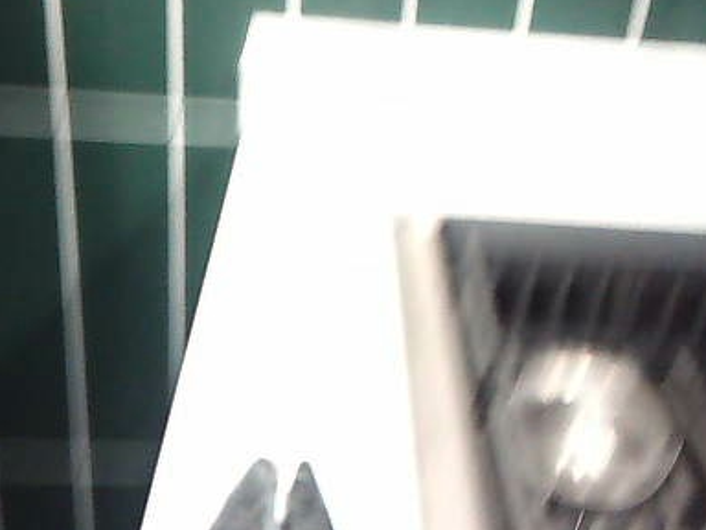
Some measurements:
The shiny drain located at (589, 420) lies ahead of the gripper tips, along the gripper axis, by 23 centimeters.
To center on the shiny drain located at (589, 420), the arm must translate right.
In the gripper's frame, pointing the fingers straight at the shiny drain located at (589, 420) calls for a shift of 11 centimeters right and 23 centimeters down.
